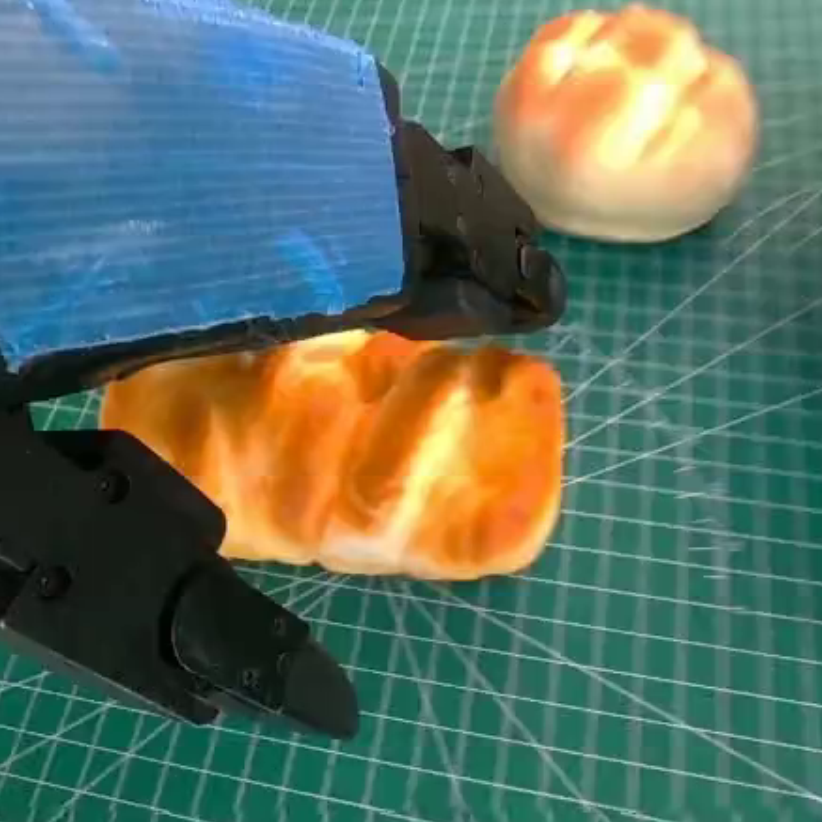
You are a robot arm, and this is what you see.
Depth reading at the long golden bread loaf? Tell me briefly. 15.7 centimetres, roughly.
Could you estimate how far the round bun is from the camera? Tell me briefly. It's about 20.0 centimetres away.
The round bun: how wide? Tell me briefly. That'd be about 7.6 centimetres.
